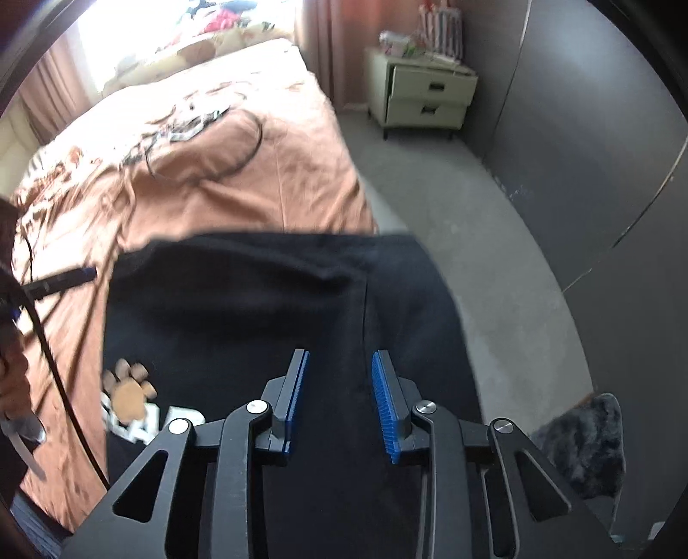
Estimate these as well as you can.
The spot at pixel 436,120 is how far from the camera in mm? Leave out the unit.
1167

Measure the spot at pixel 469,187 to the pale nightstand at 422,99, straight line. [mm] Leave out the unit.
490

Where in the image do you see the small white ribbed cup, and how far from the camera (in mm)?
no small white ribbed cup in this image

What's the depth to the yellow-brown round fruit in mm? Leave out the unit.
no yellow-brown round fruit in view

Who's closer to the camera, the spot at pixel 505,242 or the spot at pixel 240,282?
spot at pixel 240,282

